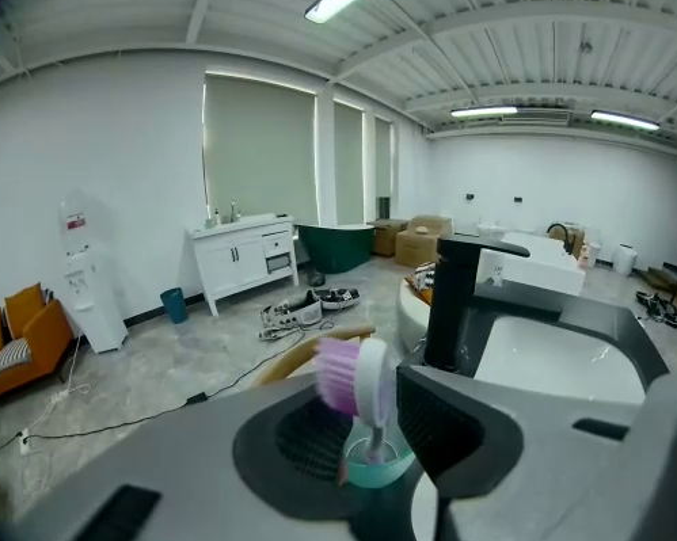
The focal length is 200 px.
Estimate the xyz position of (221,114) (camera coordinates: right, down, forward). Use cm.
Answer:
(-133.7, -168.0, 182.8)

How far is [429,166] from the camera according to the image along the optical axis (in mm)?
4486

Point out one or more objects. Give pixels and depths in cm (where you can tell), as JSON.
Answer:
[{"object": "teal cup", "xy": [376, 471]}, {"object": "toothbrush", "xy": [343, 374], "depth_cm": 7.3}]

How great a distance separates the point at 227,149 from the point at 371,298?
2236 millimetres

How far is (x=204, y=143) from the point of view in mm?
1818

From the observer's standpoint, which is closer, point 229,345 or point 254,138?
point 229,345

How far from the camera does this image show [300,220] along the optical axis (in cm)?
282.4

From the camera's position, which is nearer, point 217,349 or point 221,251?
point 217,349

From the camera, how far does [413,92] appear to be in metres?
2.737

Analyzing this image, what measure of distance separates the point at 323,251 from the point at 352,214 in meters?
1.300

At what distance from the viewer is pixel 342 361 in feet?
0.246

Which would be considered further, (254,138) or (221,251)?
(254,138)

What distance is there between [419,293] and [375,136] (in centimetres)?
324.8

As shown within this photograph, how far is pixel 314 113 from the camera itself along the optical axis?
2.501 m

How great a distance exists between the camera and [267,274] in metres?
2.107

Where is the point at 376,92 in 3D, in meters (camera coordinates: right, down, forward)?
(0.503, -2.872, 2.645)

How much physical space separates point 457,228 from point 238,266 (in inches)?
186.79

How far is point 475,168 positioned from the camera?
371.9 centimetres
